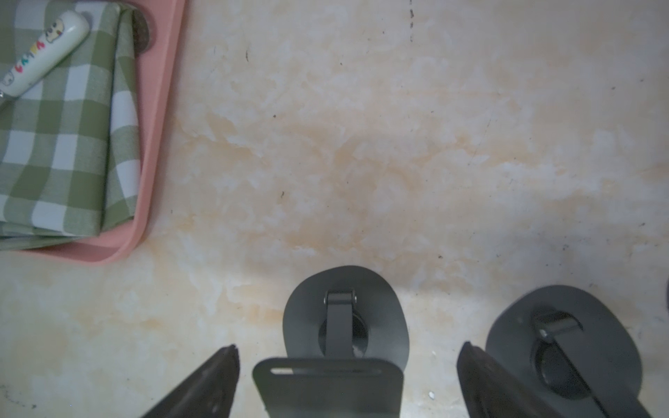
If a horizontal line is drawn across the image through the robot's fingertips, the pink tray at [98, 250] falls above it.
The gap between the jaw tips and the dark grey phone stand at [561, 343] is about 0.119 metres.
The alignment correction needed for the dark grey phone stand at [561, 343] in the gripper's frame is 0.116 metres to the right and 0.021 metres down.
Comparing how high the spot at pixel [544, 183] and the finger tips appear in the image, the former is higher.
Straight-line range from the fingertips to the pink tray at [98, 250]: 0.193 metres.
